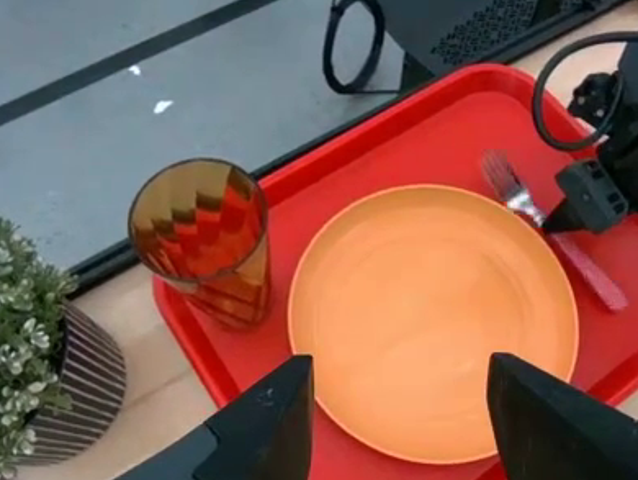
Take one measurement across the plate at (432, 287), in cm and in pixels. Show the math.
Physical size ~ 24.8 cm
Edge pixels: (332, 418), (524, 221)
Size in the image = sqrt((524 - 332)**2 + (418 - 221)**2) = 275 px
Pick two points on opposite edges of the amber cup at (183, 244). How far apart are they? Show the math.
Physical size ~ 8.8 cm
Edge pixels: (133, 244), (267, 244)
Size in the image = 267 - 133 = 134 px
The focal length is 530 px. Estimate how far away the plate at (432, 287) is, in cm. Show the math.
Depth = focal length * physical size / size in the image = 530 * 24.8 / 275 = 47.8 cm
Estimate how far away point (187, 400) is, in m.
0.454
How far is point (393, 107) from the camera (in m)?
0.545
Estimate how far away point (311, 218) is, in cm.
51.9
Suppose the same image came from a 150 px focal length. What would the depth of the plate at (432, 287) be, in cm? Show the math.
Depth = focal length * physical size / size in the image = 150 * 24.8 / 275 = 13.5 cm
